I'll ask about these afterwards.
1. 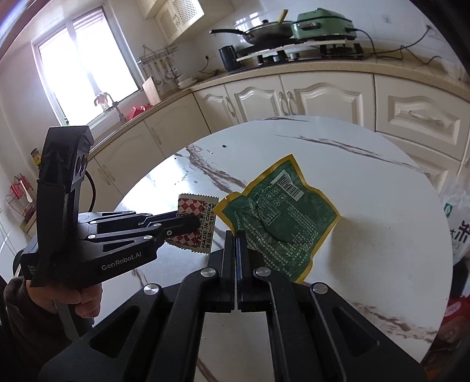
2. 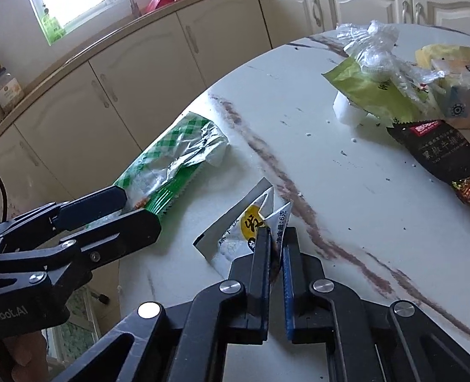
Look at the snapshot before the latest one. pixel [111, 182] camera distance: 1026 mm
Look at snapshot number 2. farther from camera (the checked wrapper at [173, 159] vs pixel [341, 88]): the checked wrapper at [173, 159]
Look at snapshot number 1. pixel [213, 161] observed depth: 332 mm
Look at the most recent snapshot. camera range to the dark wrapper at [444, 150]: 115 mm
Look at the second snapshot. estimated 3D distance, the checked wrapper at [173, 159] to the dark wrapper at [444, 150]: 178 mm
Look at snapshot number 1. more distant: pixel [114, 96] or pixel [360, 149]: pixel [114, 96]
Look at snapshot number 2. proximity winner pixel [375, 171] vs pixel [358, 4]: pixel [375, 171]
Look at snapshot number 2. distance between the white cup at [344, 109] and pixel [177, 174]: 122 mm
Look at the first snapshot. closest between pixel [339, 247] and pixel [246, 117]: pixel [339, 247]
